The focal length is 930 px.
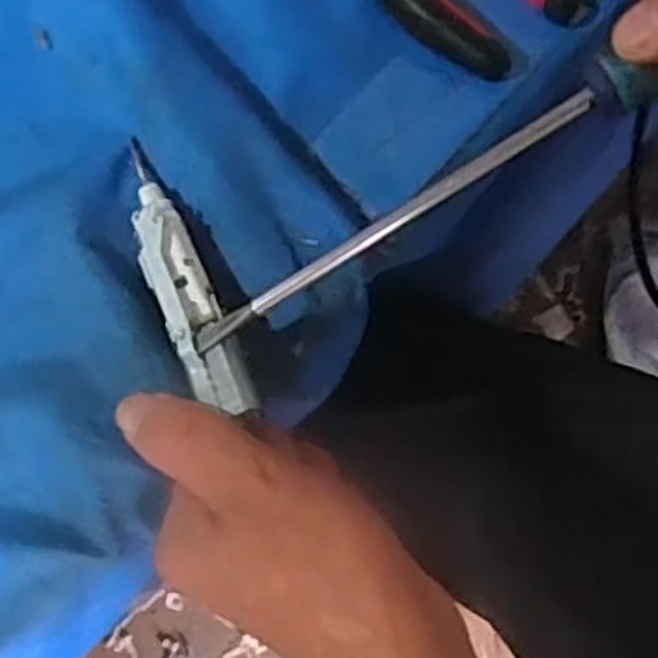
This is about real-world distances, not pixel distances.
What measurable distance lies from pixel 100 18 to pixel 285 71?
71 mm

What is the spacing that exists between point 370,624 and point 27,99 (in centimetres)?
23.0

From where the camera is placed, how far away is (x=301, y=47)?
0.355 meters

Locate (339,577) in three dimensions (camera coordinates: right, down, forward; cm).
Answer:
(0.3, 6.8, 25.4)

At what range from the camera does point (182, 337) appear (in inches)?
11.89

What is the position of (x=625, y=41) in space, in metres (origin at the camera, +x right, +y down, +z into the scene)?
(0.081, -0.078, 0.260)

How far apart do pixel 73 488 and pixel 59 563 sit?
2.5cm

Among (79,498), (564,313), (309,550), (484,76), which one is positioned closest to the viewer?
(309,550)

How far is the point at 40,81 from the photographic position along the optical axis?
1.148 feet

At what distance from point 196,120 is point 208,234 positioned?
0.042 metres

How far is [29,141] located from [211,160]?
72 mm

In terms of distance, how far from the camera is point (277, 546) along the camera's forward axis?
0.861 feet

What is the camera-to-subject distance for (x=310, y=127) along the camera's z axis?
1.139 ft

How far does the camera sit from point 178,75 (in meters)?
0.338

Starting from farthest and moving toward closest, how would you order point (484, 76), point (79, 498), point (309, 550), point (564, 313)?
point (564, 313) > point (484, 76) > point (79, 498) > point (309, 550)

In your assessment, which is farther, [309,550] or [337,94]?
[337,94]

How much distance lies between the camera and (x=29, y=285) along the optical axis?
32.9 cm

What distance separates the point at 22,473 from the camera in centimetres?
31.0

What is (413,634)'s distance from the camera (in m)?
0.250

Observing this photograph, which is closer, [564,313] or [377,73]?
[377,73]

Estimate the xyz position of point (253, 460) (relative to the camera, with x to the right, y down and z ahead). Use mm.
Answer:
(-23, 39, 274)

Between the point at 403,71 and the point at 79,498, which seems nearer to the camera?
the point at 79,498

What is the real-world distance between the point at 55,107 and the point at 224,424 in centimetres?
14.8
